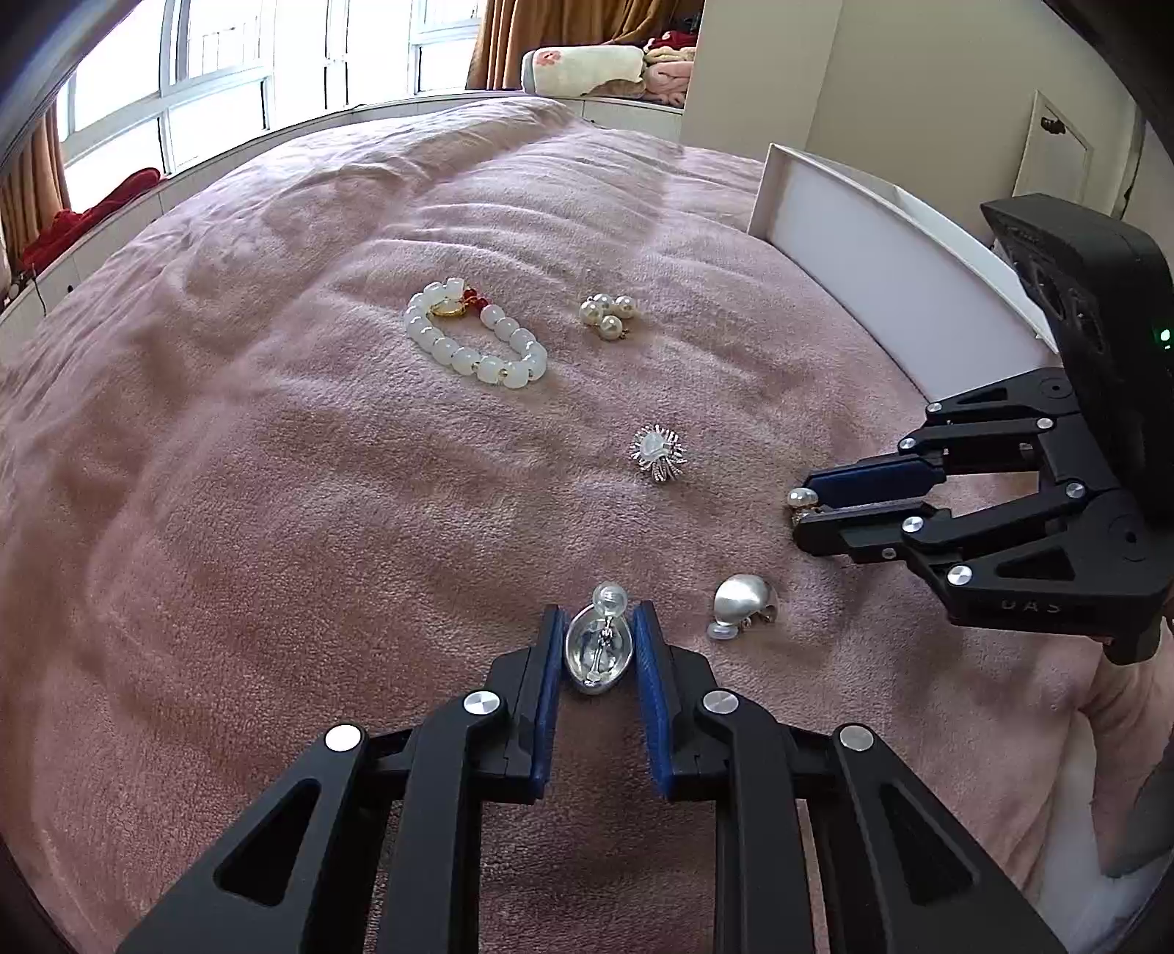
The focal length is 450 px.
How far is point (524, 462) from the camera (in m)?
0.15
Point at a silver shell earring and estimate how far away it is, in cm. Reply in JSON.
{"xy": [739, 597], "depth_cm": 13.1}
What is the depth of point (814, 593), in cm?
14.7
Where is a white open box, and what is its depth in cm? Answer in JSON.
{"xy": [879, 242], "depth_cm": 22.4}
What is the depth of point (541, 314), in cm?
19.5
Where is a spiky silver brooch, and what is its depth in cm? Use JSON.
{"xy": [658, 453], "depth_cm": 15.6}
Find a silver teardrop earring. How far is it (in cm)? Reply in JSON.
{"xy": [596, 646], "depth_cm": 11.4}
